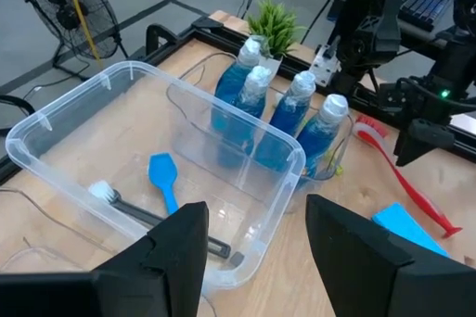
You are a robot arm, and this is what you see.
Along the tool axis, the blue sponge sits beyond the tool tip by 12.1 inches.
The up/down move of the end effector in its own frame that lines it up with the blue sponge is 7.8 inches down.
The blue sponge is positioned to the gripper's right.
